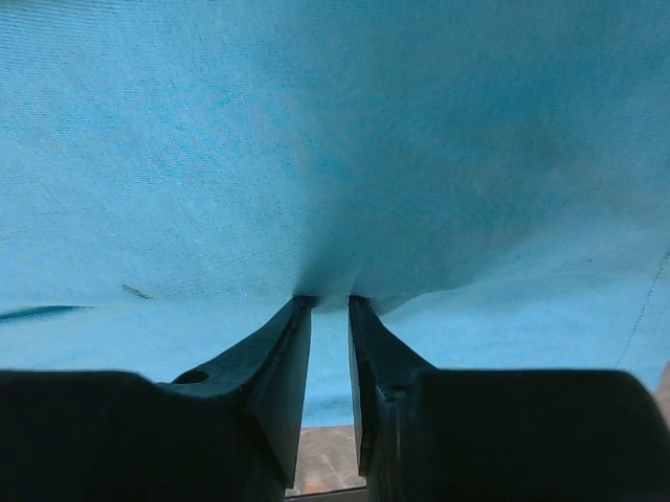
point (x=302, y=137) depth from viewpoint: 10 centimeters
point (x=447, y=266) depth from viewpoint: 13 centimeters
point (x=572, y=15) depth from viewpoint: 8 centimeters
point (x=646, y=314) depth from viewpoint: 15 centimeters
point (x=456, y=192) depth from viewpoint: 11 centimeters
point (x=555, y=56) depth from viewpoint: 9 centimeters
